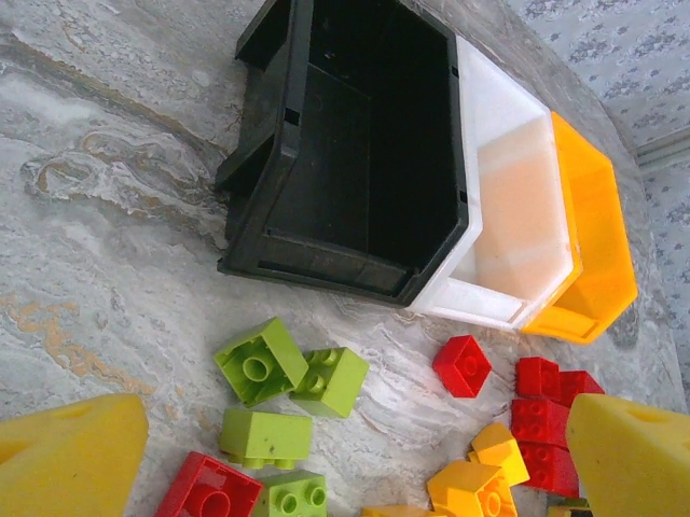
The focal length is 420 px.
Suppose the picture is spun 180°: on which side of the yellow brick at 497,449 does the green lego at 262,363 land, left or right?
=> right
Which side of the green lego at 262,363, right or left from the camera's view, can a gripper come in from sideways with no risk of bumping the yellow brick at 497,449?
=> left
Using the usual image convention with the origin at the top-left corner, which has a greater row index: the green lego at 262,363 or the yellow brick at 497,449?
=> the yellow brick
